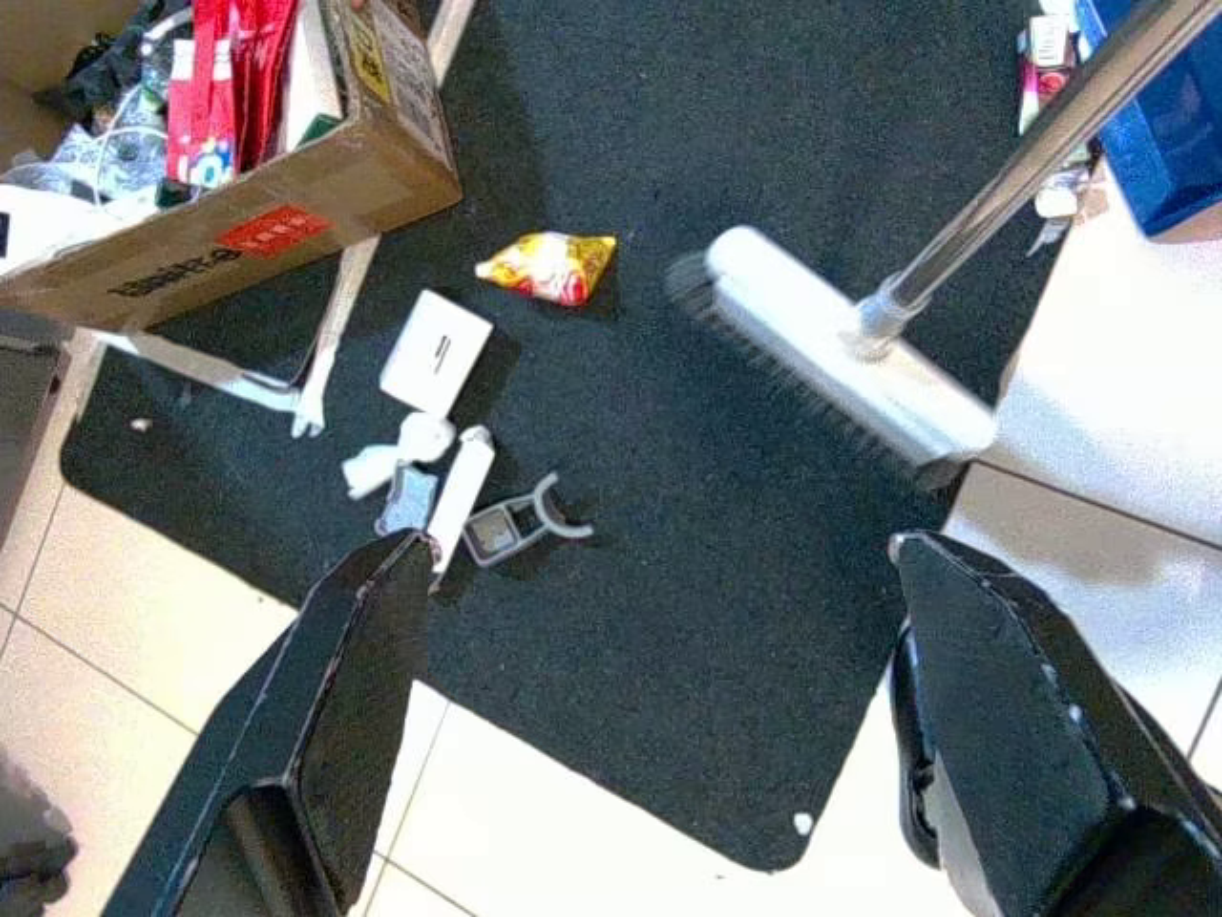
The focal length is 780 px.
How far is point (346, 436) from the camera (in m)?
0.808
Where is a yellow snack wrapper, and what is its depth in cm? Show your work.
Pixel: (548, 268)
Opposite edges: (478, 264), (606, 272)
Span in the image = sqrt((606 - 478)**2 + (272 - 264)**2) = 128 px
Actual span ~ 11.9 cm
Depth = focal length * actual span / span in the image = 780 * 11.9 / 128 = 72.5 cm
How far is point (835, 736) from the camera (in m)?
0.661
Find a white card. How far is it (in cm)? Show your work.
Pixel: (434, 350)
Opposite edges: (409, 406), (459, 305)
Span in the image = sqrt((459 - 409)**2 + (406 - 305)**2) = 113 px
Actual span ~ 10.5 cm
Depth = focal length * actual span / span in the image = 780 * 10.5 / 113 = 72.5 cm
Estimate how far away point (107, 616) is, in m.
0.887
